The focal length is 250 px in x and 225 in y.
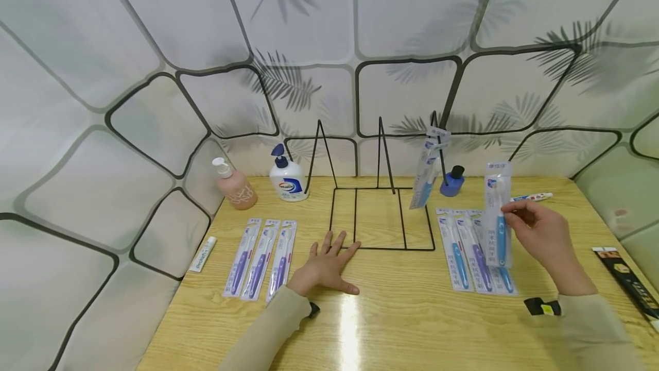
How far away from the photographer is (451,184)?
0.644 metres

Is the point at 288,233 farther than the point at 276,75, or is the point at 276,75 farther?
the point at 288,233

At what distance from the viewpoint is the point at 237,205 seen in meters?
0.722

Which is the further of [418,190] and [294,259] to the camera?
[294,259]

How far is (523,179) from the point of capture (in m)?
0.679

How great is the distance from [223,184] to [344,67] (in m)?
0.431

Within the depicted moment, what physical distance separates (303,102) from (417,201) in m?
0.348

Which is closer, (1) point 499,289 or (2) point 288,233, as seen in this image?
(1) point 499,289

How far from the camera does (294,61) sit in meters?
0.465

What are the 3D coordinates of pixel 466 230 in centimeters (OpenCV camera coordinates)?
(33.4, 12.2, 59.8)

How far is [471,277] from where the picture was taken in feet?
1.726

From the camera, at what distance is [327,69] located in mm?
470

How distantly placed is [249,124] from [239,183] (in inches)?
6.73

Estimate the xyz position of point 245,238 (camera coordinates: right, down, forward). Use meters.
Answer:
(-0.217, 0.154, 0.648)

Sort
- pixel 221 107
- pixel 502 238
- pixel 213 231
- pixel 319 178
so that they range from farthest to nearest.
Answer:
pixel 319 178 > pixel 213 231 > pixel 221 107 > pixel 502 238

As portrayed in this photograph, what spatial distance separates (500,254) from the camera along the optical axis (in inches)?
18.51

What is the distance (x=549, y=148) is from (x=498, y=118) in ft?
0.630

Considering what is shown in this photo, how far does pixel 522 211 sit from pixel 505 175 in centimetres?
8.1

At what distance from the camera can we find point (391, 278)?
54.6 cm

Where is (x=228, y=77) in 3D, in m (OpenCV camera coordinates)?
(-0.210, -0.250, 0.517)

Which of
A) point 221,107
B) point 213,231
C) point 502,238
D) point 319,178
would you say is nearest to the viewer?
point 502,238

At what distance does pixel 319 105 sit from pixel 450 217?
17.54 inches

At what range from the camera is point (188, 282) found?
1.909ft
